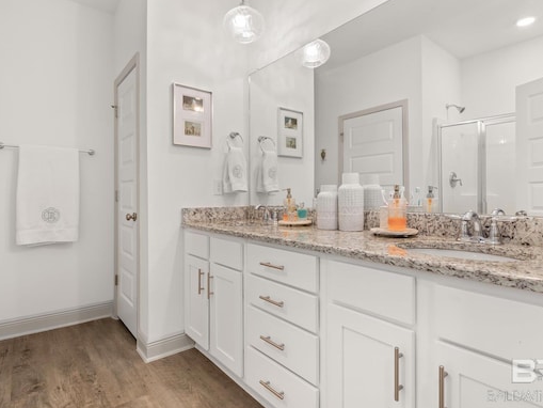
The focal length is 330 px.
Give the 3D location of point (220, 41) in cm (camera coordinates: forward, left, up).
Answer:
(245, 38, 120)

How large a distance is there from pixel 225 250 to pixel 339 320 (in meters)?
0.80

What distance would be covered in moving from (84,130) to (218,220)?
4.68ft

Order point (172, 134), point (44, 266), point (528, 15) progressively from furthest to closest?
point (44, 266) → point (172, 134) → point (528, 15)

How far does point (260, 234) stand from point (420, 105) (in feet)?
3.11

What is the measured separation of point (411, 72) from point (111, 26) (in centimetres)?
262

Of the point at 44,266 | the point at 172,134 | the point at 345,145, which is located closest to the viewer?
the point at 345,145

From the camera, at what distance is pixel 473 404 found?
0.80m

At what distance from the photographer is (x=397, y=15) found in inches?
63.3

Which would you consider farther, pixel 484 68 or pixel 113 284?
pixel 113 284

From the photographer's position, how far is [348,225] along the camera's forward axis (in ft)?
5.48

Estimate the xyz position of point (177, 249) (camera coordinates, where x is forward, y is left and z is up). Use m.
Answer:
(2.23, 0.62, -0.30)

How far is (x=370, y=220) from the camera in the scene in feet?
5.68

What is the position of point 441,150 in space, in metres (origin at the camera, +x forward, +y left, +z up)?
(1.46, -0.75, 0.24)

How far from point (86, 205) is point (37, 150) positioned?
0.54 metres

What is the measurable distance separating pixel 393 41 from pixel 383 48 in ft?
0.19

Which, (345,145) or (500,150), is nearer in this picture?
(500,150)

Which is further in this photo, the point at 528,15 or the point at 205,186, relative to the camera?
the point at 205,186

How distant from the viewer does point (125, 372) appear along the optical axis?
1.97 meters

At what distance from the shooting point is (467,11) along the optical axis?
4.43ft

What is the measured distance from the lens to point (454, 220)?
1399mm

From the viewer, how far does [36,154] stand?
253 centimetres

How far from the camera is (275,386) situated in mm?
1417
